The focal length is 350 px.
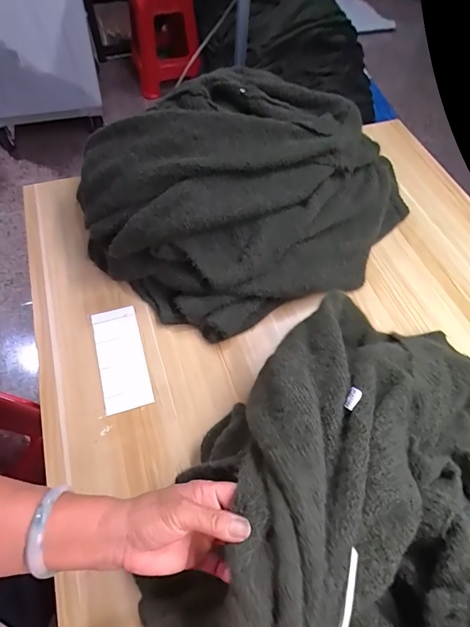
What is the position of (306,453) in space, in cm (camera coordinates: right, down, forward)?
(7.2, 14.0, 35.0)

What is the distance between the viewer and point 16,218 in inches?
59.49

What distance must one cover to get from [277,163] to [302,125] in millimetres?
108

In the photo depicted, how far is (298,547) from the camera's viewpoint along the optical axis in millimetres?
288

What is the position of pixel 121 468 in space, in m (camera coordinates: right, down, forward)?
(-0.173, 0.237, 0.533)

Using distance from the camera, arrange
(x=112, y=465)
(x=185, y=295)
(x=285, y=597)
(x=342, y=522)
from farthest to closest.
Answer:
1. (x=185, y=295)
2. (x=112, y=465)
3. (x=342, y=522)
4. (x=285, y=597)

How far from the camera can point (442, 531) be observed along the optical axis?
1.136 feet

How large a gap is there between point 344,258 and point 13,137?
193.4 centimetres

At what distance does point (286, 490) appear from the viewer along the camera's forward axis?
0.316 metres

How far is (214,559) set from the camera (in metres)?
0.335

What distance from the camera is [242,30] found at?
2.098ft

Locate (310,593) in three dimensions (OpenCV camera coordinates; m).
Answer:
(0.060, 0.221, 0.276)

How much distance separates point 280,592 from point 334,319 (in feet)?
1.055

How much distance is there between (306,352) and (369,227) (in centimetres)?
36.2

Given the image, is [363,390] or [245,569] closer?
[245,569]

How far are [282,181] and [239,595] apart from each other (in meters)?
0.558

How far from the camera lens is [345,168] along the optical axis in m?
0.650

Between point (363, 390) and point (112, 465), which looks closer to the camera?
point (363, 390)

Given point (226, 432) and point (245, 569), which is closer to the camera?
point (245, 569)

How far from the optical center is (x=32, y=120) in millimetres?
1737

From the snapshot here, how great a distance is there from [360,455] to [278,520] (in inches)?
4.53

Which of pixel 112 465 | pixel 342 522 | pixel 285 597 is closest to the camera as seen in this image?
pixel 285 597

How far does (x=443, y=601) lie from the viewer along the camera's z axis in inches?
12.76
